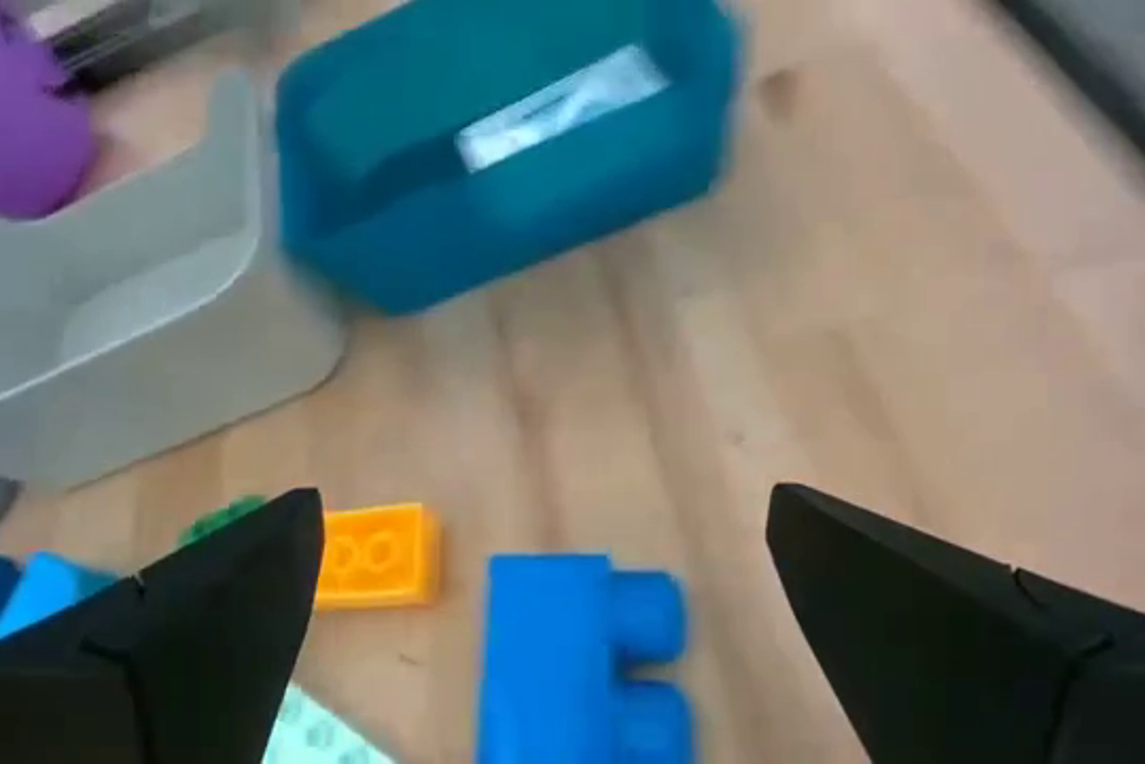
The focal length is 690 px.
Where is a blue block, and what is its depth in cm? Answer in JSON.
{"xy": [582, 646], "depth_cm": 20.0}
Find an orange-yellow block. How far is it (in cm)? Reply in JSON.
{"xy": [370, 557], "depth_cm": 24.8}
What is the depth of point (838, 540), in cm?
8.8
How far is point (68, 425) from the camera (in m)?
0.288
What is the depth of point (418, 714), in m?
0.237
